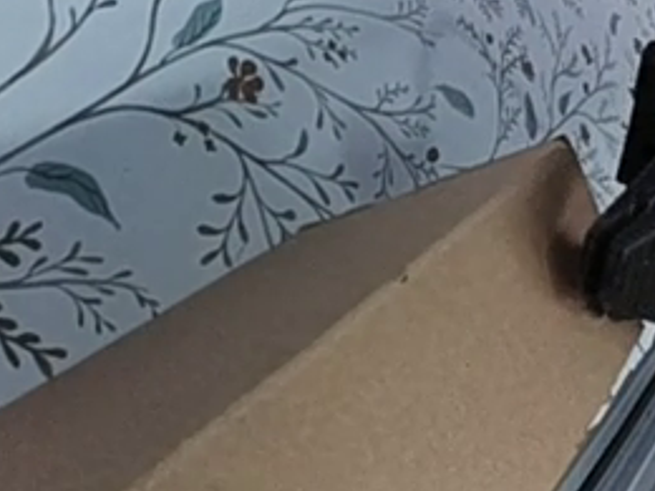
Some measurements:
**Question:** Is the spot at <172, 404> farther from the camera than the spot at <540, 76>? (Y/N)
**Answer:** N

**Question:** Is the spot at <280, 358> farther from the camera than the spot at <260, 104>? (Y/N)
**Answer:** N

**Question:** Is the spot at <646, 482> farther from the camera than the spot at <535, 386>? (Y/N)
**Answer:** Y

